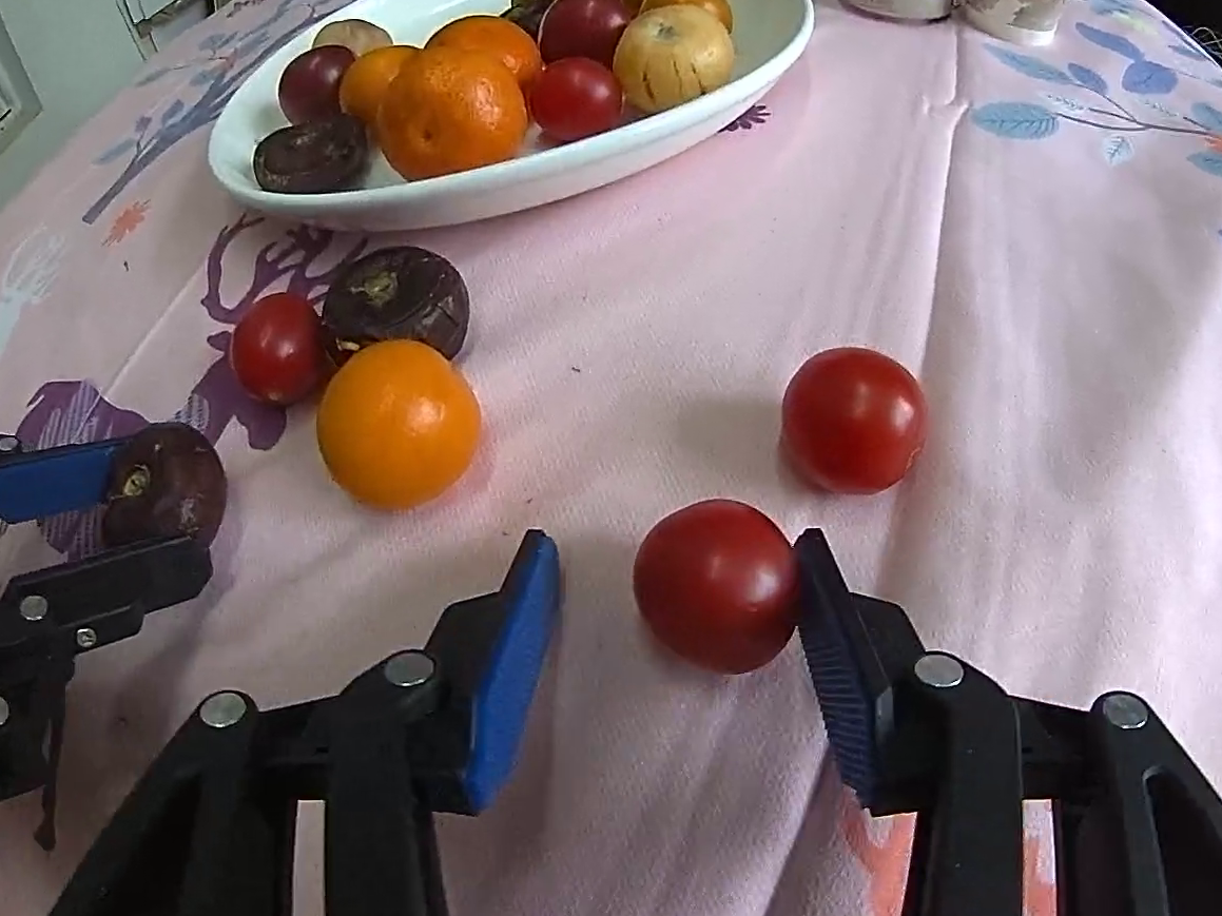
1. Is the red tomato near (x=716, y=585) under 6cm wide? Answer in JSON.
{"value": true}
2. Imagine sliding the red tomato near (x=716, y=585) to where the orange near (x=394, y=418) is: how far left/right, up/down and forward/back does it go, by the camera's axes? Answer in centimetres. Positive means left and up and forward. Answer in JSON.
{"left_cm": 6.2, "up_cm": 2.6, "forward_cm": 1.9}
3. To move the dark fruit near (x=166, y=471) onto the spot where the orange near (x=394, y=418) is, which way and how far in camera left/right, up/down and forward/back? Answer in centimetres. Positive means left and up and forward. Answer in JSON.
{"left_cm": -6.6, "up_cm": 1.4, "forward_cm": 0.1}
